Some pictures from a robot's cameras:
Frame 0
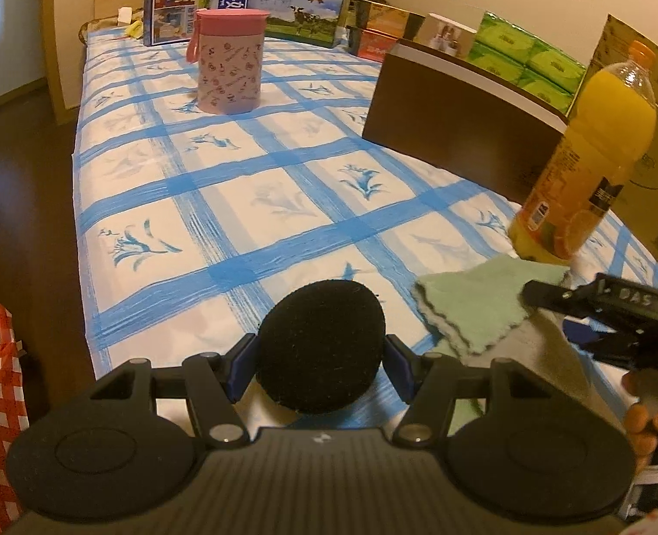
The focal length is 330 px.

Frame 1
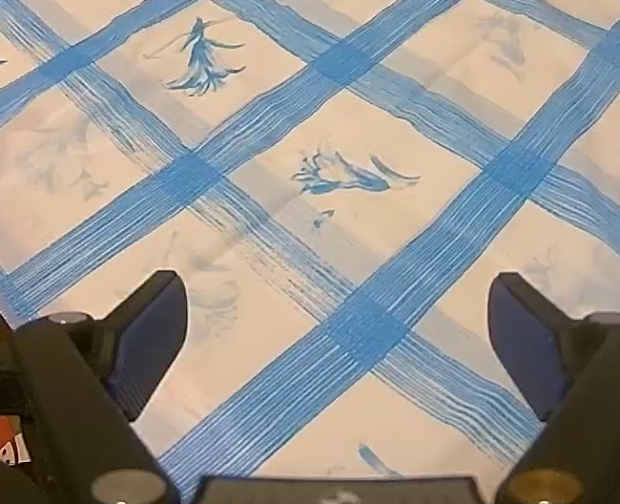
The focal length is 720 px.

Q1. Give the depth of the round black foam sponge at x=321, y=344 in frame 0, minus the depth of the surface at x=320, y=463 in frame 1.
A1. -12.5 centimeters

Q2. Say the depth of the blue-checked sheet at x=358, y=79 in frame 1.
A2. 37.0 centimeters

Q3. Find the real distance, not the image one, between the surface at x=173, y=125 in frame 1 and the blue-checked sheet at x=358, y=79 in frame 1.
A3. 10.1 centimeters

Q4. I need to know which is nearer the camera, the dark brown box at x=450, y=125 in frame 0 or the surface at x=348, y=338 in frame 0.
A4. the surface at x=348, y=338 in frame 0

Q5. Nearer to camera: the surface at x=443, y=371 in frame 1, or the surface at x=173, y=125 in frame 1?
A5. the surface at x=443, y=371 in frame 1

